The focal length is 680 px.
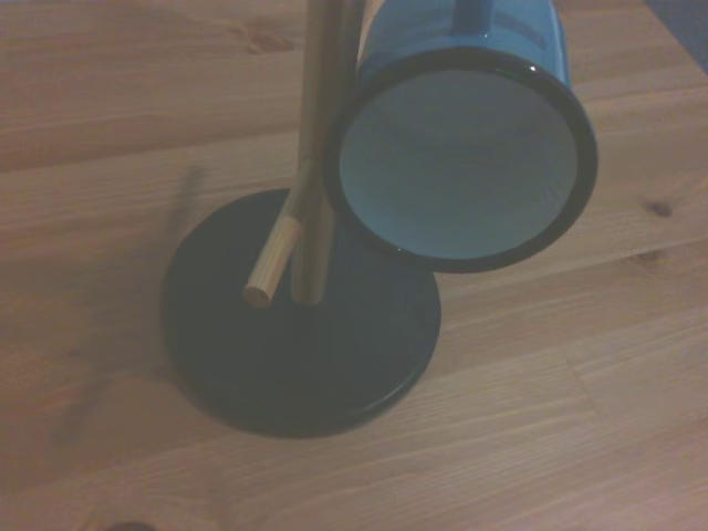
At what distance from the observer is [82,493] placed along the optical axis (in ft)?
1.059

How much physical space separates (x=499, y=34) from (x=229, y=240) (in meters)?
0.225

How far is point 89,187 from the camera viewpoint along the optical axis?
0.422 metres

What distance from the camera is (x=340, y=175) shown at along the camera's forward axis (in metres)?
0.237

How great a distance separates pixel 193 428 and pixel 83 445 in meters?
0.052

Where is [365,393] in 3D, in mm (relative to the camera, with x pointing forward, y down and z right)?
(353, 65, 7)

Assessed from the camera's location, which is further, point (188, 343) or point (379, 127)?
point (188, 343)

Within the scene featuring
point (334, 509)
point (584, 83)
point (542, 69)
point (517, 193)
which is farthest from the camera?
point (584, 83)

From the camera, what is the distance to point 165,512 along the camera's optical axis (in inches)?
12.69

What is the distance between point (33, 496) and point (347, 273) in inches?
7.51

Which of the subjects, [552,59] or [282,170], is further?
[282,170]

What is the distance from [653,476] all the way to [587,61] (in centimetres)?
33.8

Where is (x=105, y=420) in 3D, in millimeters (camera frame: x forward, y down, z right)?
(343, 76, -123)

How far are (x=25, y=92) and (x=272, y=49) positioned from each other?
174 mm

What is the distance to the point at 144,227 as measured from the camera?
41.1cm

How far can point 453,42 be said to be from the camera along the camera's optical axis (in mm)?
202

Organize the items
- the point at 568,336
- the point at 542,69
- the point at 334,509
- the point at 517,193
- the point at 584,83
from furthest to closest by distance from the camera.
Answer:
the point at 584,83 → the point at 568,336 → the point at 334,509 → the point at 517,193 → the point at 542,69

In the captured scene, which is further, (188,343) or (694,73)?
(694,73)

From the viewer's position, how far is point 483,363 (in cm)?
38.8

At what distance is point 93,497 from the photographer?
1.058 ft

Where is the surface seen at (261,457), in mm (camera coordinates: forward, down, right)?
(343, 95, -45)

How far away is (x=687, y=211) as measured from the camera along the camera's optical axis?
1.557ft

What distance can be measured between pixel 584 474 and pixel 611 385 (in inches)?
2.28
